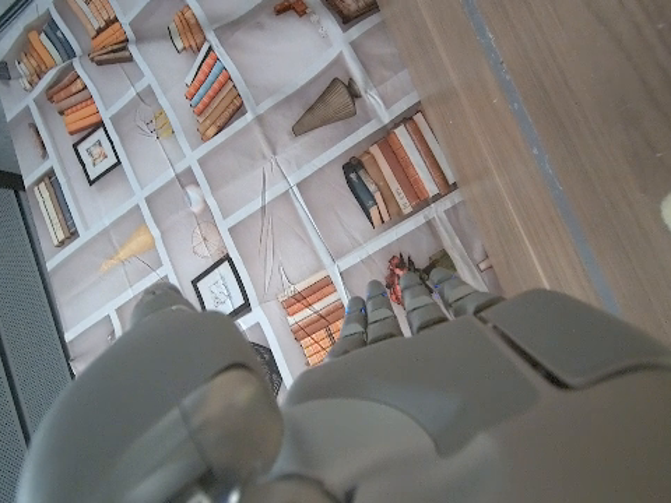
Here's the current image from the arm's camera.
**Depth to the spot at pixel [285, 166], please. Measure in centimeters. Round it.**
The spot at pixel [285, 166] sits about 58 cm away.

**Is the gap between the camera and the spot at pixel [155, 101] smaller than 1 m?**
Yes.

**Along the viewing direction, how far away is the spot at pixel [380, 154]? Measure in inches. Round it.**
The spot at pixel [380, 154] sits about 21 in away.

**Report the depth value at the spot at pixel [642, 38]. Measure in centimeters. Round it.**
Roughly 14 cm.

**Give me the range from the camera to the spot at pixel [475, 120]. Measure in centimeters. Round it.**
34 cm or so.

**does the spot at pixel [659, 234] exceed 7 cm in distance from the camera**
Yes.

